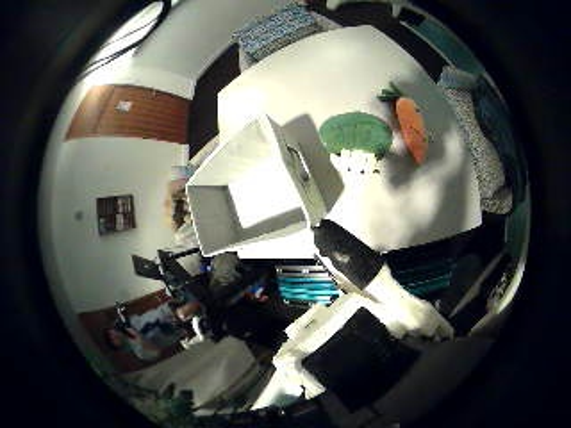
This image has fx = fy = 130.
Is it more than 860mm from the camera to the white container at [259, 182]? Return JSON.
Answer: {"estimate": false}
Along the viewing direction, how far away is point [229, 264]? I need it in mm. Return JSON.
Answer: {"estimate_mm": 1137}
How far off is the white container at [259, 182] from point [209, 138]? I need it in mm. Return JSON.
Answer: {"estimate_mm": 2131}
